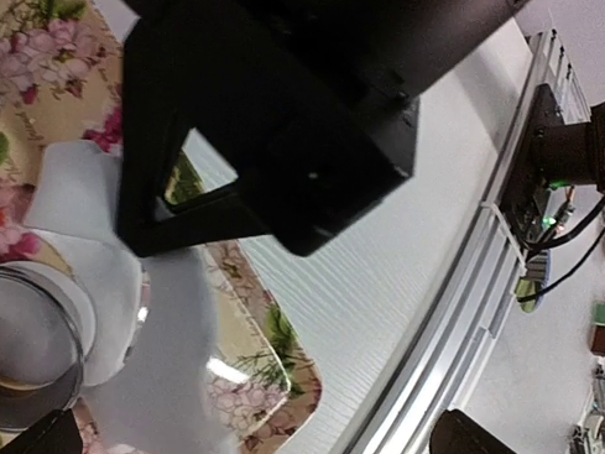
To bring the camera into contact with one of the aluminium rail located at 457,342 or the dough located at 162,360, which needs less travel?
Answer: the dough
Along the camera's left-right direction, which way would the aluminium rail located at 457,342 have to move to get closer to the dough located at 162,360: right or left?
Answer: left
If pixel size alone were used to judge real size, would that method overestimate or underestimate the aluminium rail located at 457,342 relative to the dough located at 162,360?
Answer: underestimate
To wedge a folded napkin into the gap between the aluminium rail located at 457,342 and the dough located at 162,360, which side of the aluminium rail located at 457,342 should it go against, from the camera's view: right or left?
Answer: left
